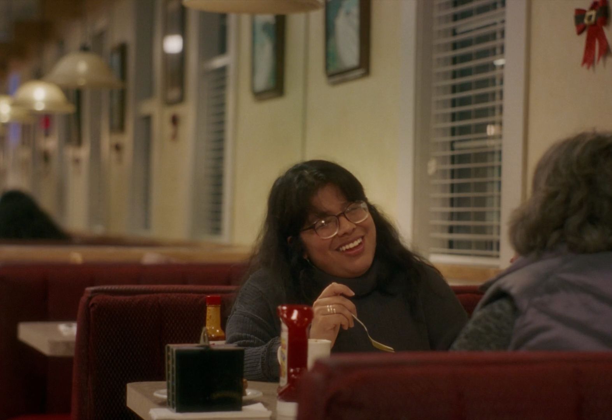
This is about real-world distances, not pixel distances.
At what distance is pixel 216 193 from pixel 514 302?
510cm

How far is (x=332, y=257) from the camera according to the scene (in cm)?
218

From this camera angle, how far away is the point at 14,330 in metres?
3.44

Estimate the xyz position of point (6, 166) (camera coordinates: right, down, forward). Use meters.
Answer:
(-4.83, -0.70, 15.48)

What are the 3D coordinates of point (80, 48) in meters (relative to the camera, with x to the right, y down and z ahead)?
(-2.37, -1.70, 10.07)

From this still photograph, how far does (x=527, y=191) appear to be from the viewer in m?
3.12

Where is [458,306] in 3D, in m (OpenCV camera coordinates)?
(0.37, 0.23, 2.30)

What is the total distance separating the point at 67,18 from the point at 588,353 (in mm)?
10045

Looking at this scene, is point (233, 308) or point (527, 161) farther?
point (527, 161)

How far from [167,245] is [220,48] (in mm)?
1380

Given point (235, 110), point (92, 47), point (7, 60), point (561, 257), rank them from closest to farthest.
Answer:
1. point (561, 257)
2. point (235, 110)
3. point (92, 47)
4. point (7, 60)

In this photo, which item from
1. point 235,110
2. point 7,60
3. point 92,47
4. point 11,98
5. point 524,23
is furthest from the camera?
point 7,60

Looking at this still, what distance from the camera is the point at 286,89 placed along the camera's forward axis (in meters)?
5.01

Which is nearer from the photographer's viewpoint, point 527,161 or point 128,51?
point 527,161

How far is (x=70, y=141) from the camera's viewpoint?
35.9ft

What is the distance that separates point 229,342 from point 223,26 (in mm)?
4601

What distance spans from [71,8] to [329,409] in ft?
32.1

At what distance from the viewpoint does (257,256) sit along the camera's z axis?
2.30 metres

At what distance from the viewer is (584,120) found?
2.85 metres

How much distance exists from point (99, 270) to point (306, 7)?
3.98 ft

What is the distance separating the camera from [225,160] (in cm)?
603

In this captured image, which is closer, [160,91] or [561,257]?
[561,257]

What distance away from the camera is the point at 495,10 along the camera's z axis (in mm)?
3348
